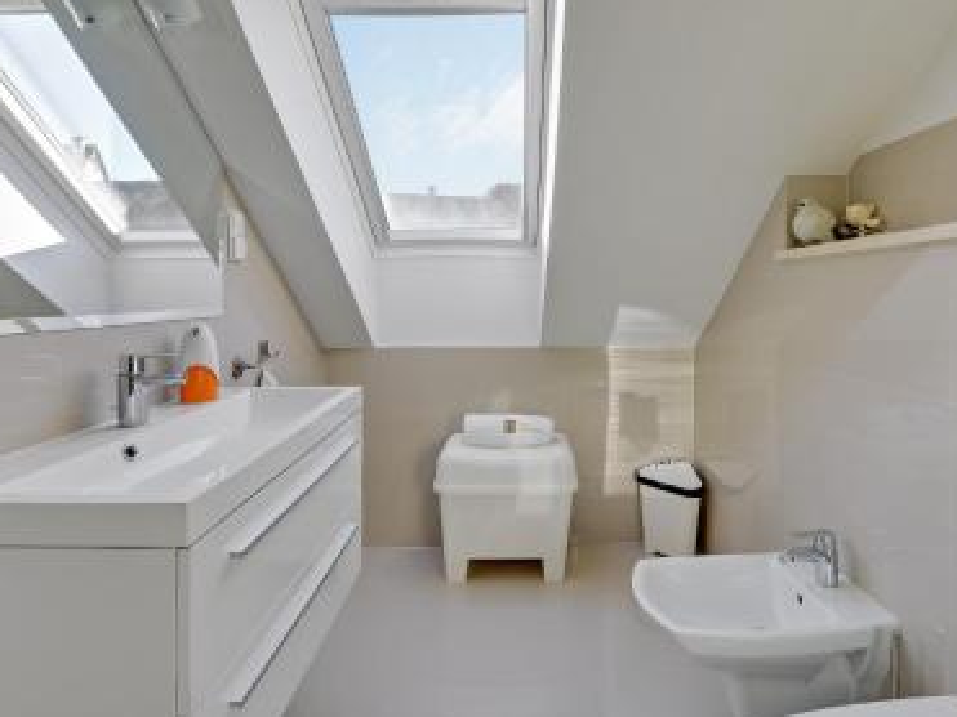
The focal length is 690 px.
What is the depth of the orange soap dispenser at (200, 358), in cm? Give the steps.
Edges: (200, 321), (200, 403)
Actual size ≈ 22.4 cm
Size in pixels = 403 − 321 = 82 px
Distance = focal length × actual size ÷ size in pixels = 690 × 22.4 ÷ 82 = 188.5 cm
